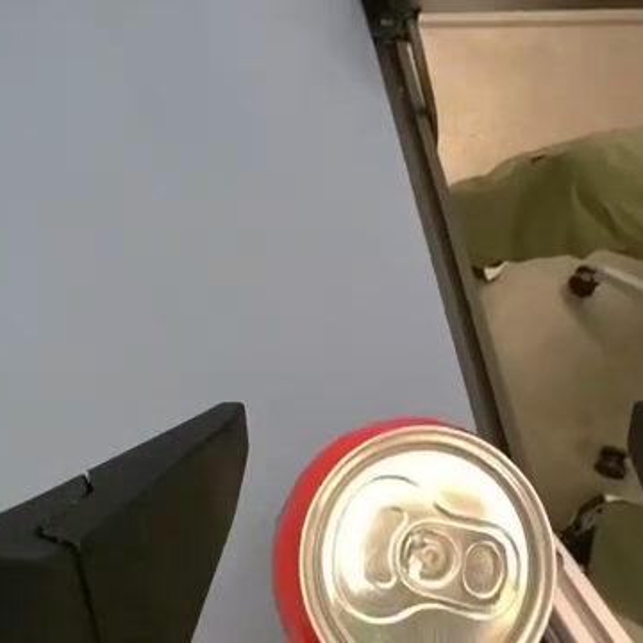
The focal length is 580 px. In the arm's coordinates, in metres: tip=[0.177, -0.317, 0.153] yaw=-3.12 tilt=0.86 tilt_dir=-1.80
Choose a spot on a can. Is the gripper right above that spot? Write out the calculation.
Can: at (413, 543)
Going straight down, the gripper lands at: (393, 467)
Error right in the image ≈ 0.002 m
Error up in the image ≈ -0.018 m
Image right, in the arm's axes = (cos(yaw), sin(yaw)) = (cos(-3.12), sin(-3.12)) = (-1.000, -0.022)
Image up, in the arm's axes = (-sin(yaw), cos(yaw)) = (0.022, -1.000)
Move = error right × image right + error up × image up = 0.002 × (-1.000, -0.022) + (-0.018) × (0.022, -1.000) = (-0.002, 0.018) m
Target = tip + move = (0.177, -0.317) + (-0.002, 0.018) = (0.175, -0.299) m
Distance to move = √((-0.002)² + 0.018²) = 0.018 m
Lined up (within 0.02 m)? 0.018 < 0.02, so yes
